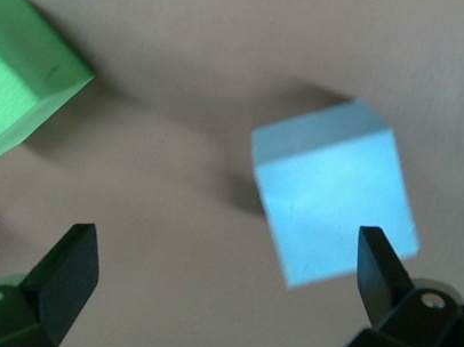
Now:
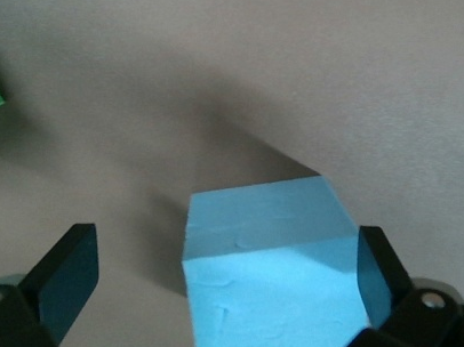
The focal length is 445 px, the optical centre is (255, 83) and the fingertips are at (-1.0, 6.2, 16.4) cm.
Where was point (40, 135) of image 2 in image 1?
[125, 99]
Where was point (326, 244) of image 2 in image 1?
[364, 142]
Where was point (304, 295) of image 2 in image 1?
[353, 183]
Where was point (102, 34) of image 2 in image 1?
[160, 11]
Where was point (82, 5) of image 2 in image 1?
out of view
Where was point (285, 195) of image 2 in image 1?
[328, 119]
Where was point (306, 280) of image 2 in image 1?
[353, 172]
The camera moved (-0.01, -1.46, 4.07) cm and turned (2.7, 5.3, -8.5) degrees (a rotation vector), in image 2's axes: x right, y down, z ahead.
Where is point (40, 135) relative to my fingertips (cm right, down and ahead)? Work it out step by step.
Same point in image 1: (125, 99)
Lens distortion: small
Without the rotation = (125, 99) rotated by (-2.7, -5.3, 8.5) degrees = (76, 98)
Disparity in y = 98 - 135 = -37 px
Pixels from centre = 98 - 83 = 15 px
Depth = (focal length * move down - pixels from centre * move ahead) / disparity = (445 * (-1.46) - 15 * 4.07) / (-37) = (-649.7 - 61.05) / (-37) = -710.75 / (-37) = 19.2 cm
Right of the camera = (x - centre x) * depth / focal length = (40 - 255) * 19.2 / 445 = -9.3 cm
Down from the camera = (y - centre y) * depth / focal length = (135 - 83) * 19.2 / 445 = 2.2 cm
Offset = (right, down, depth) - fingertips = (-9.3, 2.2, 19.2) - (-1.0, 6.2, 16.4) = (-8.3, -4.0, 2.8) cm
Would the fingertips close on that exact spot? no
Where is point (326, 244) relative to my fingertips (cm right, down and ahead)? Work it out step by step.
Same point in image 1: (364, 142)
Lens distortion: small
Without the rotation = (364, 142) rotated by (-2.7, -5.3, 8.5) degrees = (311, 175)
Disparity in y = 175 - 244 = -69 px
Pixels from centre = 175 - 83 = 92 px
Depth = (focal length * move down - pixels from centre * move ahead) / disparity = (445 * (-1.46) - 92 * 4.07) / (-69) = (-649.7 - 374.44) / (-69) = -1024.14 / (-69) = 14.8 cm
Right of the camera = (x - centre x) * depth / focal length = (326 - 255) * 14.8 / 445 = 2.4 cm
Down from the camera = (y - centre y) * depth / focal length = (244 - 83) * 14.8 / 445 = 5.4 cm
Offset = (right, down, depth) - fingertips = (2.4, 5.4, 14.8) - (-1.0, 6.2, 16.4) = (3.4, -0.8, -1.6) cm
Would the fingertips close on that exact spot? maybe
